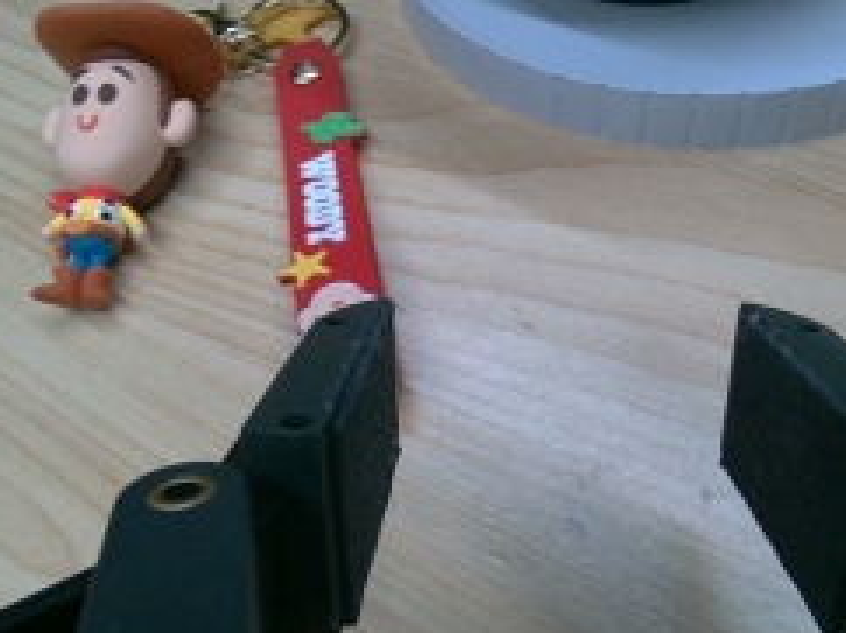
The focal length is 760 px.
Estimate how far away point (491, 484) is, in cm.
13.3
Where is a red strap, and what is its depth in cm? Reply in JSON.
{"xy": [330, 274], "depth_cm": 14.6}
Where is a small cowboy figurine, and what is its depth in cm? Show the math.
Position in the image: (134, 50)
Opposite edges: (126, 247), (129, 2)
Span in pixels = √((129 − 126)² + (247 − 2)²) = 245 px
Real span ≈ 5.3 cm
Distance from the camera = focal length × real span ÷ span in pixels = 760 × 5.3 ÷ 245 = 16.4 cm
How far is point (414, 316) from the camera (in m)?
0.154
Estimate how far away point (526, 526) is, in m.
0.129
